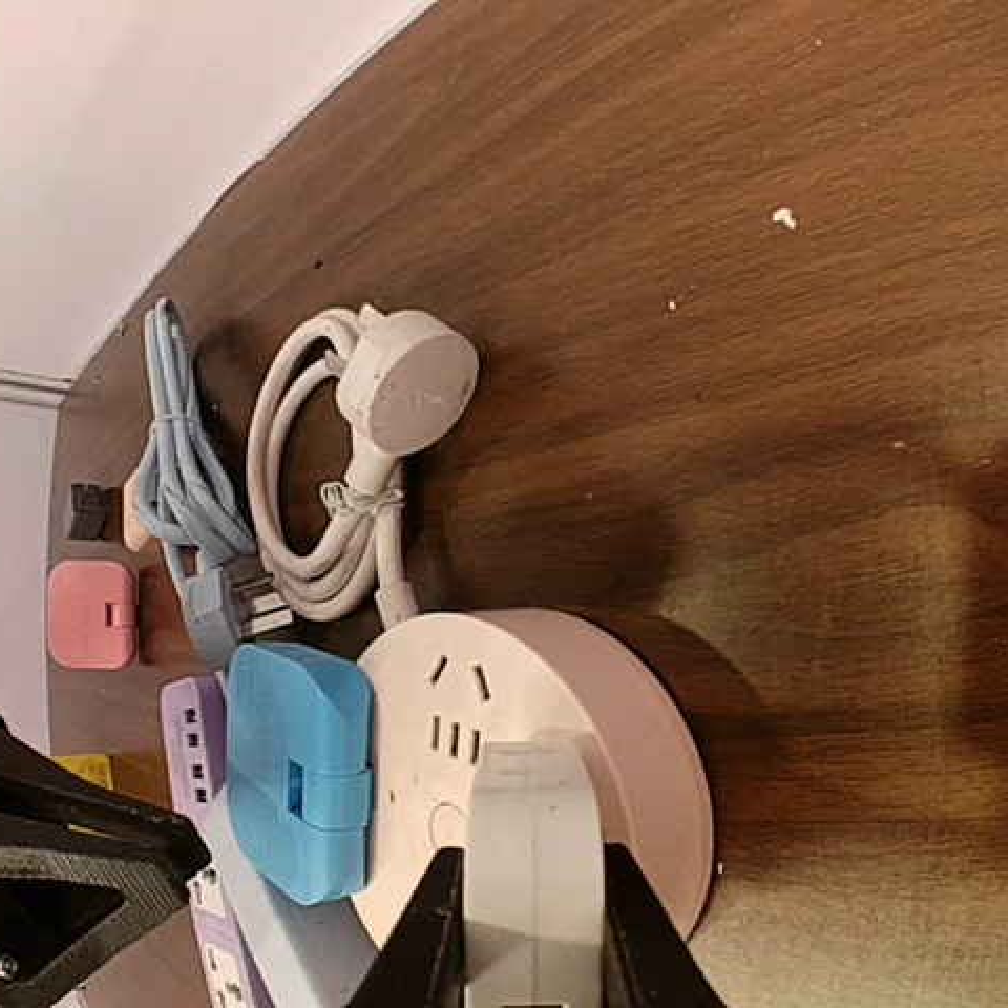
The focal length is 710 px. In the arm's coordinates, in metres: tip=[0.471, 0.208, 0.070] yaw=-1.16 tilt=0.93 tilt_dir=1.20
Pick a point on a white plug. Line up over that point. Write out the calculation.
White plug: at (530, 841)
Where the gripper would land: (683, 819)
Gap right in the picture: about 0.008 m (measured parallel to the ground, though from here the point appears left of the landing spot)
Gap up in the picture: about 0.009 m (measured parallel to the ground, though from here the point appears below the landing spot)
Picture right, in the arm's axes = (cos(yaw), sin(yaw)) = (cos(-1.16), sin(-1.16)) = (0.399, -0.917)
Picture up, in the arm's axes = (-sin(yaw), cos(yaw)) = (0.917, 0.399)
Move = gap right * picture right + gap up * picture up = 0.008 * (0.399, -0.917) + 0.009 * (0.917, 0.399) = (0.011, -0.004) m
Target = tip + move = (0.471, 0.208) + (0.011, -0.004) = (0.482, 0.204) m
Distance to move = sqrt(0.011^2 + (-0.004)^2) = 0.012 m
Lined up before moving (within 0.02 m)? 0.012 < 0.02, so yes
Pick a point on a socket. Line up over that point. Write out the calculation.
Socket: at (624, 704)
Where the gripper would land: (683, 819)
Gap right in the picture: about -0.010 m
Gap up in the picture: about 0.023 m
Picture right, in the arm's axes = (cos(yaw), sin(yaw)) = (cos(-1.16), sin(-1.16)) = (0.399, -0.917)
Picture up, in the arm's axes = (-sin(yaw), cos(yaw)) = (0.917, 0.399)
Move = gap right * picture right + gap up * picture up = -0.010 * (0.399, -0.917) + 0.023 * (0.917, 0.399) = (0.017, 0.018) m
Target = tip + move = (0.471, 0.208) + (0.017, 0.018) = (0.488, 0.226) m
Distance to move = sqrt(0.017^2 + 0.018^2) = 0.025 m
Lined up before moving (within 0.02 m)? 0.025 >= 0.02, so no
